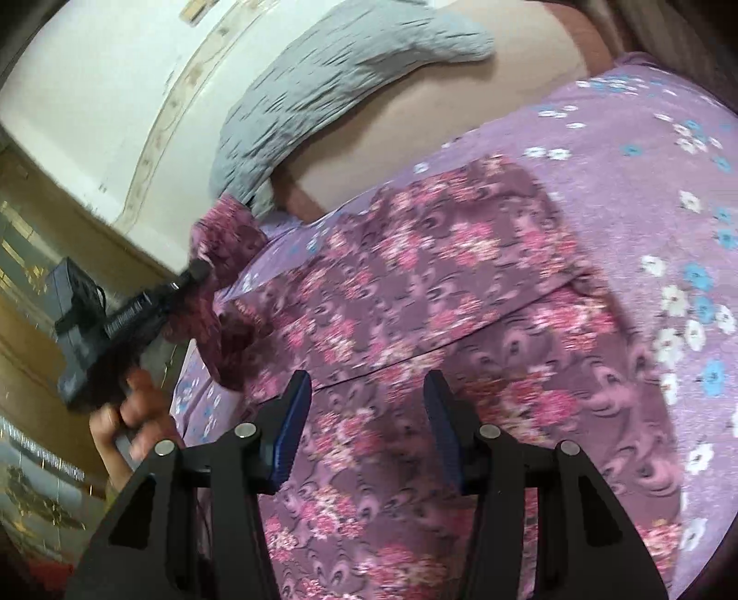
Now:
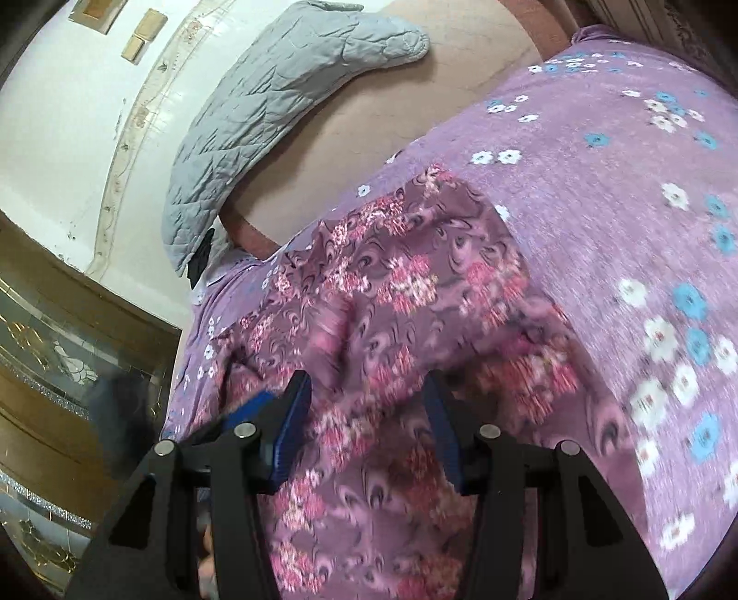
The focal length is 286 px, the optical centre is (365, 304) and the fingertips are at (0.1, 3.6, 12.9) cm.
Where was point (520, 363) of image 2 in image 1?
[567, 309]
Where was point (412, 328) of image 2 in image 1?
[476, 278]
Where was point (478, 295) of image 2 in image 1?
[536, 254]
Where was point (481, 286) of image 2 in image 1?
[538, 248]
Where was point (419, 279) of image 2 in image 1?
[482, 240]
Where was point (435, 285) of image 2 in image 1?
[497, 245]
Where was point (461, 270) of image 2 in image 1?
[520, 235]
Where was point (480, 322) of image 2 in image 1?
[539, 272]
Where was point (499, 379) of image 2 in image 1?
[550, 320]
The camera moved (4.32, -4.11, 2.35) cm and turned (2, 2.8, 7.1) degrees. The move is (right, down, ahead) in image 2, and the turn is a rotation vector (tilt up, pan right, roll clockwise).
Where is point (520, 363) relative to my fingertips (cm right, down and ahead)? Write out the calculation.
Same point in image 1: (567, 309)
Lens distortion: too large to triangulate
Depth by eye ≈ 13.9 cm
Right of the camera ≈ 8.5 cm
Down from the camera ≈ 3.3 cm
Offset = (right, down, depth) - fingertips = (8.5, 3.3, 13.9) - (0.1, 3.6, 12.9) = (8.4, -0.3, 1.0) cm
Would the fingertips close on that exact spot? no
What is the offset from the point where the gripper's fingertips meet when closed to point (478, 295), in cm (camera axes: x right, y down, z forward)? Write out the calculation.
Same point in image 1: (536, 254)
Lens distortion: too large to triangulate
Depth by eye ≈ 16.6 cm
Right of the camera ≈ 6.9 cm
Down from the camera ≈ -0.6 cm
Offset = (right, down, depth) - fingertips = (6.9, -0.6, 16.6) - (0.1, 3.6, 12.9) = (6.8, -4.2, 3.7) cm
Would the fingertips close on that exact spot? no
